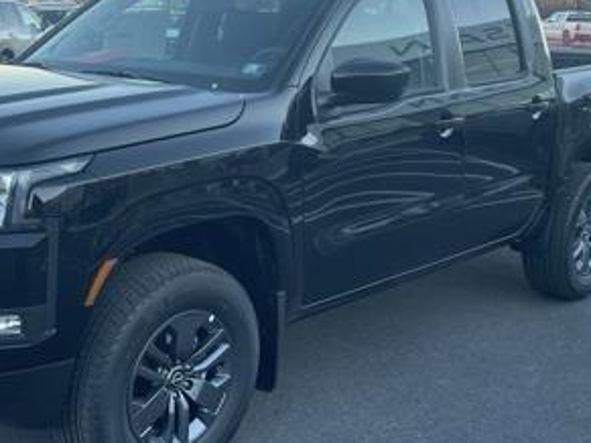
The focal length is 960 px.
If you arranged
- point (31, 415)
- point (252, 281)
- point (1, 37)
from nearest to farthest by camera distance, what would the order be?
point (31, 415) < point (252, 281) < point (1, 37)

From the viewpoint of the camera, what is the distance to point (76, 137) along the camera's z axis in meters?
3.07

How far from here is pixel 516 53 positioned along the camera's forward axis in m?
5.38

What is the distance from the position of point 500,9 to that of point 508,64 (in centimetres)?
31

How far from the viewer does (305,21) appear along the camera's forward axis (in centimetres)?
403

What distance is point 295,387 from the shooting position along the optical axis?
466 centimetres

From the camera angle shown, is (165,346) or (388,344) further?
(388,344)

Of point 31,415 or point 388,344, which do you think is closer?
point 31,415

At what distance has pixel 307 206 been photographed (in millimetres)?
3879

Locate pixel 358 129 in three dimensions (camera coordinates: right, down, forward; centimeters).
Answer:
(26, -39, 410)

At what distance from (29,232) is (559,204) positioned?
3.75m

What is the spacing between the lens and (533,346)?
542 cm

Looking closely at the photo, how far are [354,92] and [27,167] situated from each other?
144cm

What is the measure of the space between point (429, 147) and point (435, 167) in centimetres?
12

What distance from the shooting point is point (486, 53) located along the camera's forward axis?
5.09m

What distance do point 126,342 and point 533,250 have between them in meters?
3.43

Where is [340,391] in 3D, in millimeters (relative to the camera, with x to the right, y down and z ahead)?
(211, 810, 4633)

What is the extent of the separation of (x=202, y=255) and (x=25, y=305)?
3.07 ft

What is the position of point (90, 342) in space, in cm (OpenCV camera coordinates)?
(-68, 40, 317)

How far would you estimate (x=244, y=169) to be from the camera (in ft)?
11.6

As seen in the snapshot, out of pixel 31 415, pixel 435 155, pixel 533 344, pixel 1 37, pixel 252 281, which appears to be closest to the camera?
pixel 31 415

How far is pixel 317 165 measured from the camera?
3.89 metres
